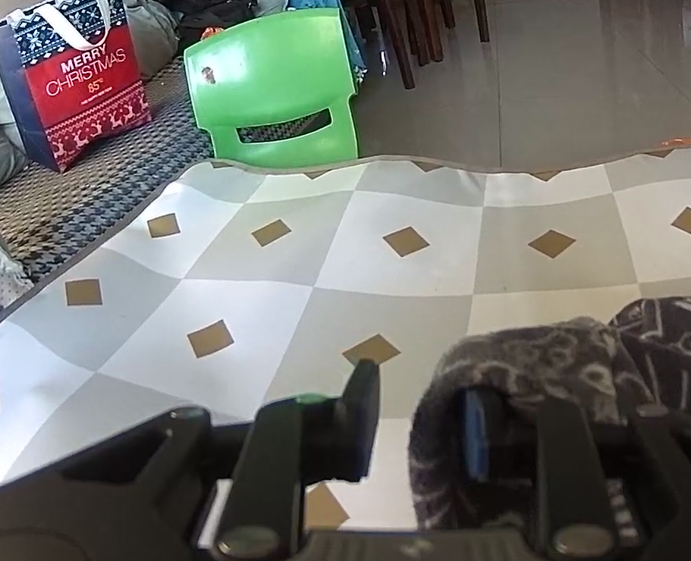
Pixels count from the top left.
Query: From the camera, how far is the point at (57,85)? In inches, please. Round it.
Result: about 33 inches
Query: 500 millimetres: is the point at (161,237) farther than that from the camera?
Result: yes
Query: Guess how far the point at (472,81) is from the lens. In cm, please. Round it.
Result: about 200 centimetres
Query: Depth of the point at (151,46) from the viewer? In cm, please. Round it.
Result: about 151 centimetres
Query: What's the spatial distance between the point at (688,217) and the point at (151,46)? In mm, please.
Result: about 1499 millimetres
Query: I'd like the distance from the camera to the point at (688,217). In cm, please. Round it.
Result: about 56 centimetres
